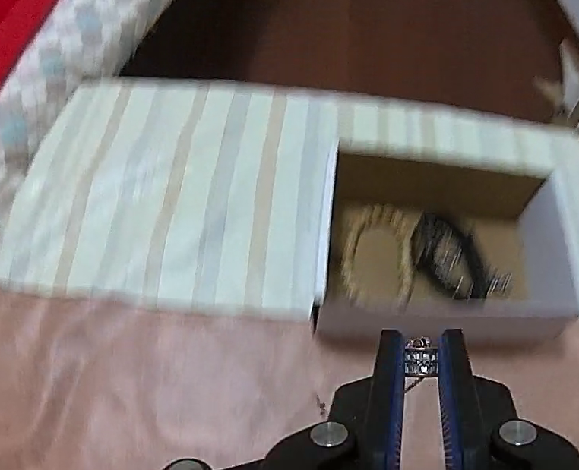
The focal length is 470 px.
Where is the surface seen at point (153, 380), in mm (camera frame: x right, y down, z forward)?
(-99, 99, 305)

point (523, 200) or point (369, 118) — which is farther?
point (369, 118)

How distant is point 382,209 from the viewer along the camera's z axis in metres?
0.374

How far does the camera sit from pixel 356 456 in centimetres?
7.0

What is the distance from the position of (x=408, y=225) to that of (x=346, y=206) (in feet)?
0.172

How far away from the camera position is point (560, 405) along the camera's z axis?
0.292m

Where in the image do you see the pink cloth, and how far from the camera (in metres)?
[148,373], 0.308 metres

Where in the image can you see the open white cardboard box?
(441, 320)

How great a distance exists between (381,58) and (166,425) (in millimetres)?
1080

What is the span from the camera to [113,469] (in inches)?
10.73

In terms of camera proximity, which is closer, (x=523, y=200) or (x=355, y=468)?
(x=355, y=468)

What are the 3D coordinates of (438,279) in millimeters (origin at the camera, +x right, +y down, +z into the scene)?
(112, 34, 340)

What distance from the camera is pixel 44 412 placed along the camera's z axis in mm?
287

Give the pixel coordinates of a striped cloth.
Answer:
(171, 199)

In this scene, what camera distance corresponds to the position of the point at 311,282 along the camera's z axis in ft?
1.133

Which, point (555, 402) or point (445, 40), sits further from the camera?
point (445, 40)

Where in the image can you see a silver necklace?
(422,359)

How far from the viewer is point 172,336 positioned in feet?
1.054

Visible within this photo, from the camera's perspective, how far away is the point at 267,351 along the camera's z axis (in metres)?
0.318

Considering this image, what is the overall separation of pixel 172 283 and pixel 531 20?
152.8 centimetres

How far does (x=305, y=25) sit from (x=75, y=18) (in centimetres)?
84.6
